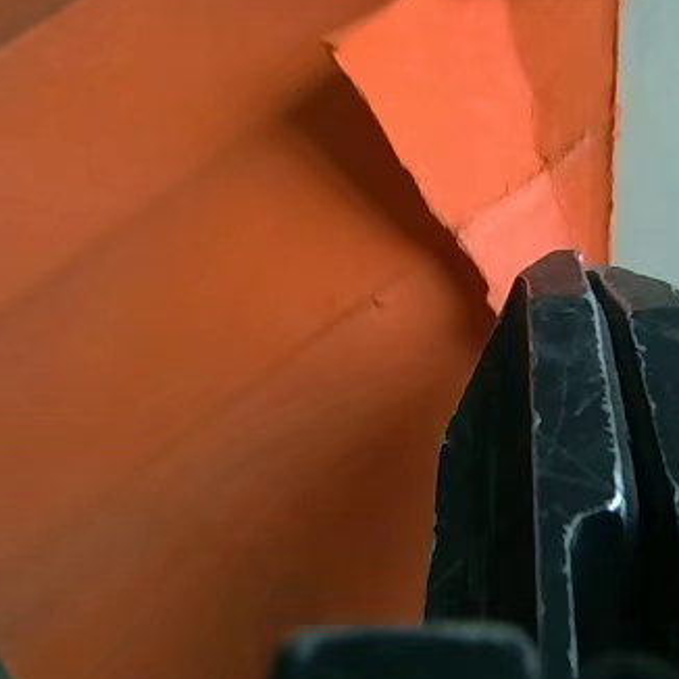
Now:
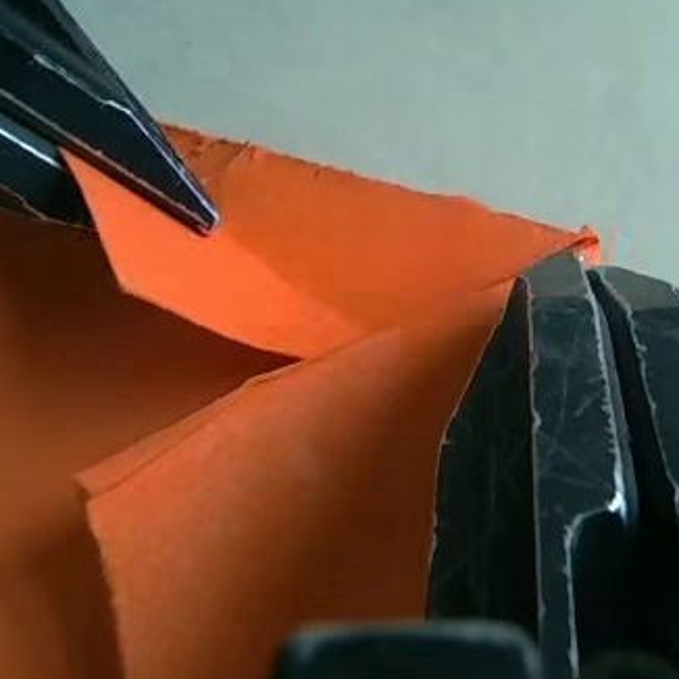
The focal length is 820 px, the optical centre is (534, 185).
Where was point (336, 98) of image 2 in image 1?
out of view
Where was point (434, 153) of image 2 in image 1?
out of view
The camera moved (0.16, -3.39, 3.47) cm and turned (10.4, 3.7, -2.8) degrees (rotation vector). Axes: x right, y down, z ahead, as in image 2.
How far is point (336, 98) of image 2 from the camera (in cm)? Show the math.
Same point in image 1: out of view, so can't triangulate
Depth ≈ 13.3 cm
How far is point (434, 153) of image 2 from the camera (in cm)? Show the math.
Same point in image 1: out of view, so can't triangulate
Depth ≈ 12.9 cm
